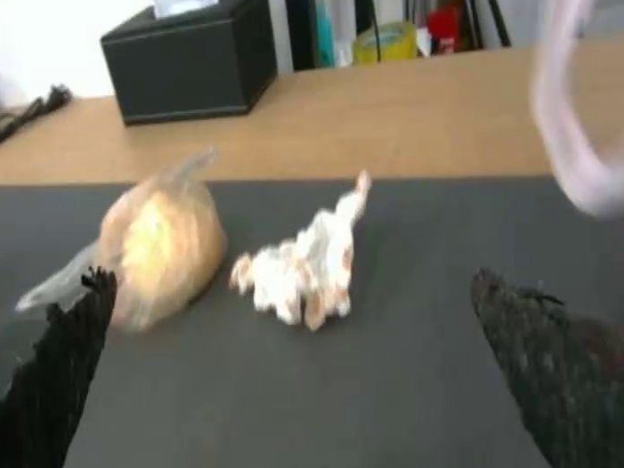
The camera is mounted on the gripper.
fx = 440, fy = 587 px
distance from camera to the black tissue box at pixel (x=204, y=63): 54.5 cm
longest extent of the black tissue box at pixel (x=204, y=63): 22.9 cm
